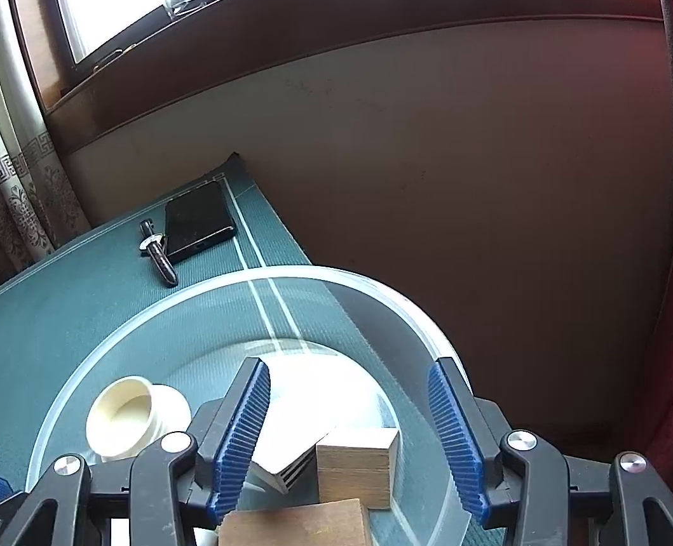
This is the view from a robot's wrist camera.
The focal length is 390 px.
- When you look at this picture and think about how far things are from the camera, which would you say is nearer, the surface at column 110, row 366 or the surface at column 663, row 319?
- the surface at column 110, row 366
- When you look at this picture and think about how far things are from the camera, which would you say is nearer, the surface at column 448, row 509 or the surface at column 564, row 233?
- the surface at column 448, row 509
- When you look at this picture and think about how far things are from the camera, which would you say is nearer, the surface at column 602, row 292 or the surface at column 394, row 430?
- the surface at column 394, row 430
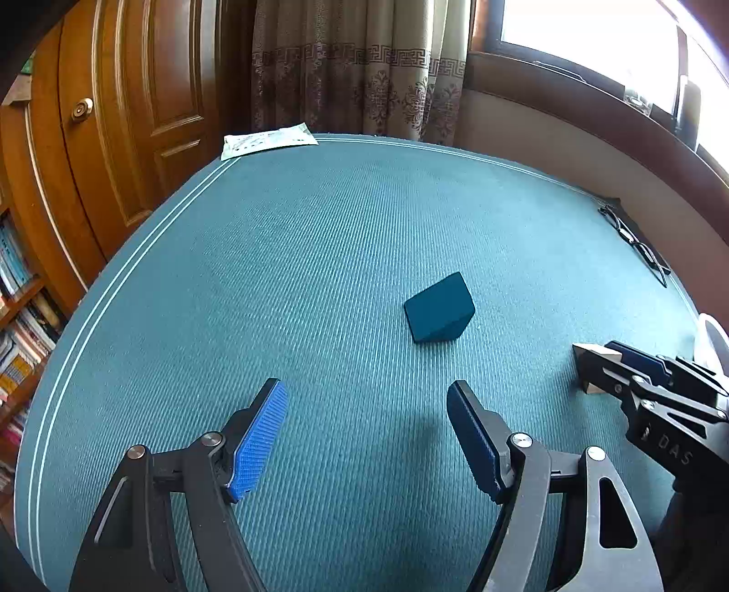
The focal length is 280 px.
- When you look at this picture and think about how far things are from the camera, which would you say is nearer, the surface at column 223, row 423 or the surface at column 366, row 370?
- the surface at column 223, row 423
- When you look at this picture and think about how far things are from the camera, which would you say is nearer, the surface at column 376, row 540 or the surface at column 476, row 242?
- the surface at column 376, row 540
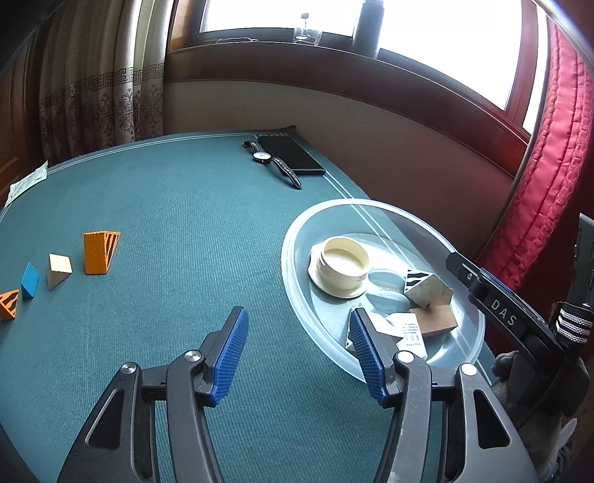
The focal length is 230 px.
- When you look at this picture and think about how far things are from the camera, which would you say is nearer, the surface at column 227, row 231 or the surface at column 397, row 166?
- the surface at column 227, row 231
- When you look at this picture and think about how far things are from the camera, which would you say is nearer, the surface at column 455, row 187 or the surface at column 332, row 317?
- the surface at column 332, row 317
